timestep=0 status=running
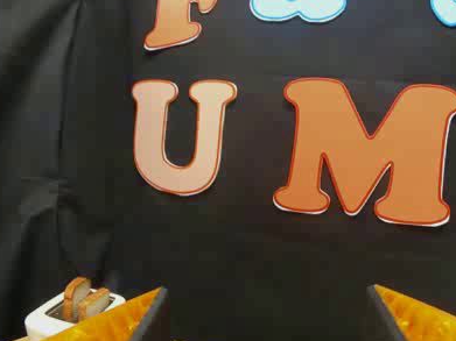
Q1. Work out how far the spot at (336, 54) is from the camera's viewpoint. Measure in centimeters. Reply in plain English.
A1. The spot at (336, 54) is at a depth of 75.8 centimeters.

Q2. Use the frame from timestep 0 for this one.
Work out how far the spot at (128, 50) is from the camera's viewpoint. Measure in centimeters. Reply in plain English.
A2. The picture puts the spot at (128, 50) at a depth of 101.1 centimeters.

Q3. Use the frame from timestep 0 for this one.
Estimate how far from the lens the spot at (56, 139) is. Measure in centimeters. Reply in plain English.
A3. The spot at (56, 139) sits 100.0 centimeters from the camera.

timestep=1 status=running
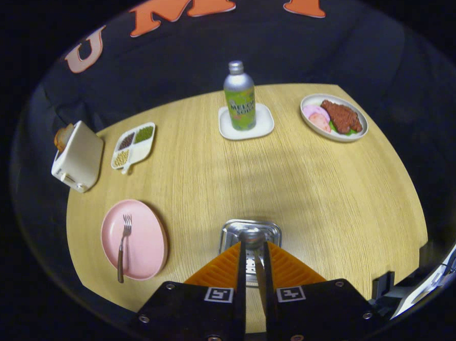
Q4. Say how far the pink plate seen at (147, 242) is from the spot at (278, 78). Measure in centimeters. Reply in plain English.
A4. Taking depth into account, the pink plate seen at (147, 242) and the spot at (278, 78) are 72.3 centimeters apart.

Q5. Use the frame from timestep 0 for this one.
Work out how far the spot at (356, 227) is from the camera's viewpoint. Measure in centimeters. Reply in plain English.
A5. The depth of the spot at (356, 227) is 73.9 centimeters.

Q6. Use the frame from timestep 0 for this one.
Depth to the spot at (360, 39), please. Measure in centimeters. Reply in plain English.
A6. The distance from the camera to the spot at (360, 39) is 73.3 centimeters.

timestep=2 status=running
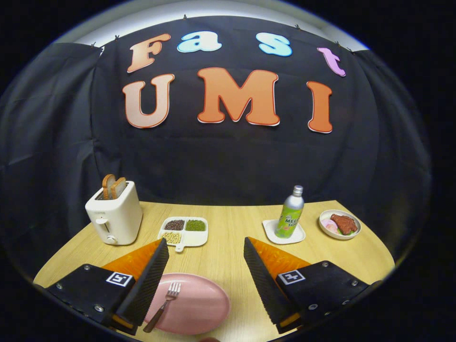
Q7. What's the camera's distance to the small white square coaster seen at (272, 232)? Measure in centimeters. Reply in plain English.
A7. The small white square coaster seen at (272, 232) appears at a camera distance of 48.3 centimeters.

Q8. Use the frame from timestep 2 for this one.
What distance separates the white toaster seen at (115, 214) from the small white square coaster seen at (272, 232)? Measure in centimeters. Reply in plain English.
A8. Between the white toaster seen at (115, 214) and the small white square coaster seen at (272, 232), the distance is 49.4 centimeters.

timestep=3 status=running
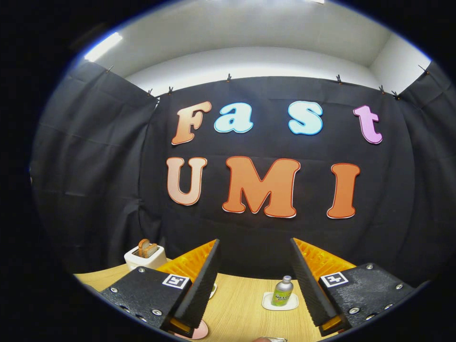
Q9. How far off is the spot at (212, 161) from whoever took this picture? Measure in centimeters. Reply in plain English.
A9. The spot at (212, 161) lies at roughly 85.8 centimeters from the camera.

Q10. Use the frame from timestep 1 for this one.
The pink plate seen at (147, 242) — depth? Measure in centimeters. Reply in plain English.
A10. The picture puts the pink plate seen at (147, 242) at a depth of 29.3 centimeters.

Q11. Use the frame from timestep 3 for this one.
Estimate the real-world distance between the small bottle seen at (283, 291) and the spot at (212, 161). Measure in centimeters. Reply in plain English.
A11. The distance separating the small bottle seen at (283, 291) and the spot at (212, 161) is roughly 76.5 centimeters.

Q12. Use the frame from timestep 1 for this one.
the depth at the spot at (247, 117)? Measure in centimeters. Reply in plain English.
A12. The depth at the spot at (247, 117) is 35.2 centimeters.

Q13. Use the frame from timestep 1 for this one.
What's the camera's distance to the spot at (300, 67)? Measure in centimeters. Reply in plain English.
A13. The camera is separated from the spot at (300, 67) by 47.0 centimeters.

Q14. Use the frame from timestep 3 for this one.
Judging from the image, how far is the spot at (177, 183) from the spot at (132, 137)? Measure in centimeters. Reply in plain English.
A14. The 3D distance between the spot at (177, 183) and the spot at (132, 137) comes to 53.3 centimeters.

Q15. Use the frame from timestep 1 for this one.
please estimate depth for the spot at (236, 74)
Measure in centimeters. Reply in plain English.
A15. The camera is separated from the spot at (236, 74) by 26.0 centimeters.

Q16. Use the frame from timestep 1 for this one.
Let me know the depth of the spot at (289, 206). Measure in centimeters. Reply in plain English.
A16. The range from the camera to the spot at (289, 206) is 28.4 centimeters.

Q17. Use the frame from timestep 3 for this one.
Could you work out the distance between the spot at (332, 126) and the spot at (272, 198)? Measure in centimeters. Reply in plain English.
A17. As the crow flies, the spot at (332, 126) to the spot at (272, 198) is 53.9 centimeters.

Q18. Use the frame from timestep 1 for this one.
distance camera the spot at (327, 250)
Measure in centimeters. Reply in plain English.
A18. Looking through the camera, the spot at (327, 250) is about 22.3 centimeters away.

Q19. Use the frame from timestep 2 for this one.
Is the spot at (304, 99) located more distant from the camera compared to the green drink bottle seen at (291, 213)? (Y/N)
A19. Y

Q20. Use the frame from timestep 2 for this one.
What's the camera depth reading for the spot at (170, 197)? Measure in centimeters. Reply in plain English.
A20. Measured from the camera, the spot at (170, 197) is 79.9 centimeters away.

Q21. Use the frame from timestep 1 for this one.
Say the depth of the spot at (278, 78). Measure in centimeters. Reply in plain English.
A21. From the lens, the spot at (278, 78) is about 53.0 centimeters away.

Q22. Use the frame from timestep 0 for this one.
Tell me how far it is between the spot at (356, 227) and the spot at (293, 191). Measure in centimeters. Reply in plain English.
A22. The real-world distance between the spot at (356, 227) and the spot at (293, 191) is approximately 15.9 centimeters.

